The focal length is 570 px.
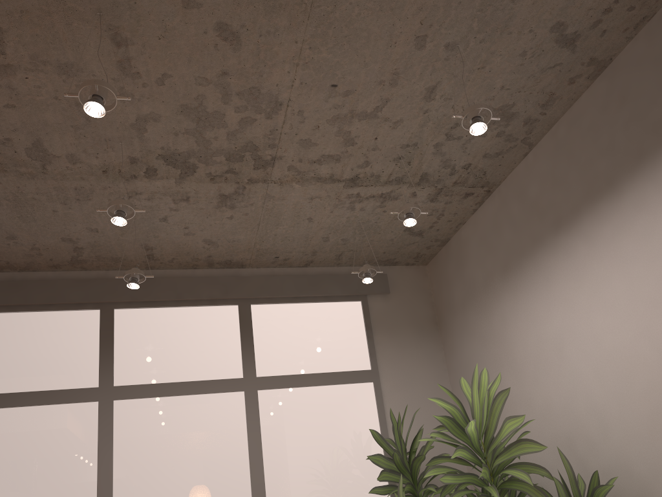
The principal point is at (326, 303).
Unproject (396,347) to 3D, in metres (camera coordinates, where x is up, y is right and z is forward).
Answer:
(-0.36, 0.57, 4.68)

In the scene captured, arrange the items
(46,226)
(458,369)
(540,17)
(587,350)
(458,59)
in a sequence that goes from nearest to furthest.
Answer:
(540,17)
(458,59)
(587,350)
(46,226)
(458,369)

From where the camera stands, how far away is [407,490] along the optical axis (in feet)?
12.2

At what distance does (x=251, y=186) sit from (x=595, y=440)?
2428 millimetres

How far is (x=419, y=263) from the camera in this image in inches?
195

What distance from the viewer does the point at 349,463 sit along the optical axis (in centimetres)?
424

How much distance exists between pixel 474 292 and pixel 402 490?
61.9 inches

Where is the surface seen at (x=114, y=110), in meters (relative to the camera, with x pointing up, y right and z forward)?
(0.93, -1.02, 2.74)

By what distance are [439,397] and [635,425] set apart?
1932mm

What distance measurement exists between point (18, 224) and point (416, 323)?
303 cm

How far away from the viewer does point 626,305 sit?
2804 millimetres

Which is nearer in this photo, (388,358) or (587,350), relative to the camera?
(587,350)

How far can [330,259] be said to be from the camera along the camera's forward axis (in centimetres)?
466

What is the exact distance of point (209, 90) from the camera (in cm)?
269

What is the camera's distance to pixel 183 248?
13.7ft

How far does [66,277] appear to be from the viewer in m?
4.28

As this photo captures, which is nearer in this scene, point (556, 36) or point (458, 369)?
point (556, 36)

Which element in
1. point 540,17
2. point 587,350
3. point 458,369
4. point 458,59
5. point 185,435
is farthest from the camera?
point 458,369

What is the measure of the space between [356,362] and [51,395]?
2.23 m

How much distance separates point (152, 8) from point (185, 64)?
1.02 ft

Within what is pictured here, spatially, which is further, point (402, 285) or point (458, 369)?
point (402, 285)

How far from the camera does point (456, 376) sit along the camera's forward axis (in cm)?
456

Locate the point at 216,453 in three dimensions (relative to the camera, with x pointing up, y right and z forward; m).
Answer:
(-1.07, -0.79, 4.06)
